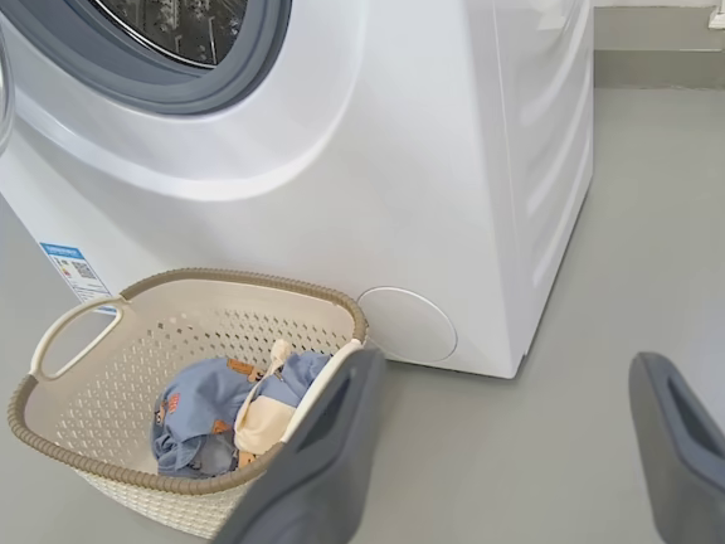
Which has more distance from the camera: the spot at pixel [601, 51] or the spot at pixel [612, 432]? spot at pixel [601, 51]
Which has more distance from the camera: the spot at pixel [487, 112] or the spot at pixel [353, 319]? spot at pixel [353, 319]
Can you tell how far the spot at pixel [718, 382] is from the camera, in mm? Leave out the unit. 551
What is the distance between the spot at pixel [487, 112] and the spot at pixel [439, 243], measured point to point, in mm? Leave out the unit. 123
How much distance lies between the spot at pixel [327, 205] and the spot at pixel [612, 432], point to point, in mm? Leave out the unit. 326
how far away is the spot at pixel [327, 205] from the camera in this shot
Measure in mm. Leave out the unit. 553
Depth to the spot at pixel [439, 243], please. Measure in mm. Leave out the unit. 522
